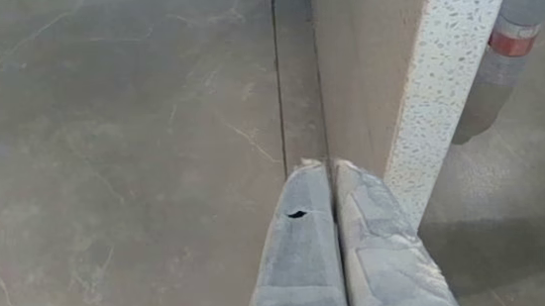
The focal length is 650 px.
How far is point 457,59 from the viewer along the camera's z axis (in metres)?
0.368

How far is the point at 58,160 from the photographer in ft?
3.001

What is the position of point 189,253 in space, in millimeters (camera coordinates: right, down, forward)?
(-107, 131, 826)

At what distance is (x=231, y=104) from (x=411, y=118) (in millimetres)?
569

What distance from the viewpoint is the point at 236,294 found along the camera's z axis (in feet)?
2.600

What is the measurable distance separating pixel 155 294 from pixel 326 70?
0.367 m

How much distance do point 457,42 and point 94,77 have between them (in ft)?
2.442

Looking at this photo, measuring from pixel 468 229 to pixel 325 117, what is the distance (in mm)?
247

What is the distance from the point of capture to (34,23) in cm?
106.8

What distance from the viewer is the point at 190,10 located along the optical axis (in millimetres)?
1073

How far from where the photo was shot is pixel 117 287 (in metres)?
0.801

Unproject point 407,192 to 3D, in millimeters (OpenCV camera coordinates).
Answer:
(104, 32, 494)

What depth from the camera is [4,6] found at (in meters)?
1.093

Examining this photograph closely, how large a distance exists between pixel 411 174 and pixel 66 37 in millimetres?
746

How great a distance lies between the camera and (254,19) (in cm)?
105.7

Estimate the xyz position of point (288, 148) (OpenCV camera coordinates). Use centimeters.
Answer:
(2.3, -0.4, 91.3)

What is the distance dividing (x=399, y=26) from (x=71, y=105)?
686 mm

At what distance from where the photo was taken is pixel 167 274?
0.810 m
